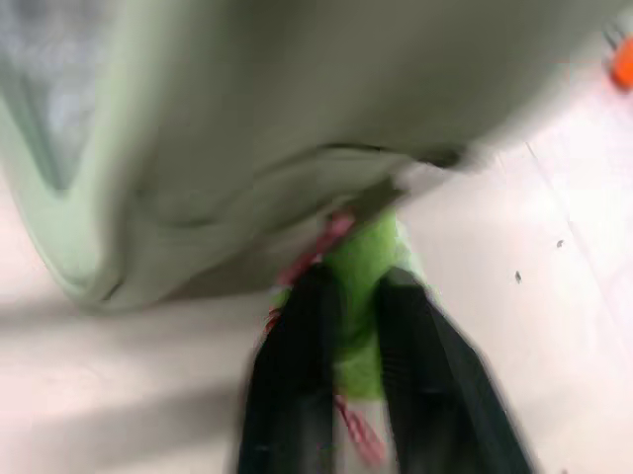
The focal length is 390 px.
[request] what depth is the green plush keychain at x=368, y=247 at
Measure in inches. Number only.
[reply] 3.5
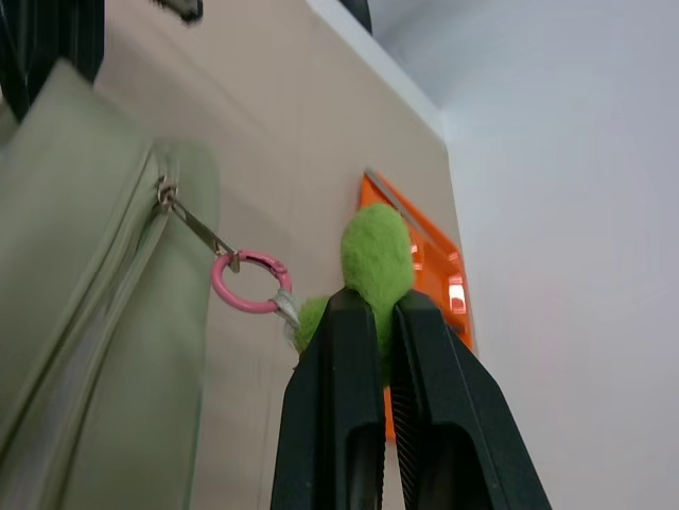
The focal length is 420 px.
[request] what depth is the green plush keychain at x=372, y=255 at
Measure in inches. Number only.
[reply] 3.5
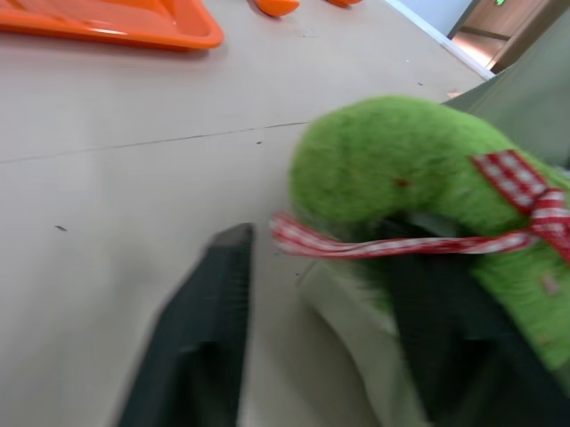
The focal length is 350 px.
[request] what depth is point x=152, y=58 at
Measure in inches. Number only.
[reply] 9.6
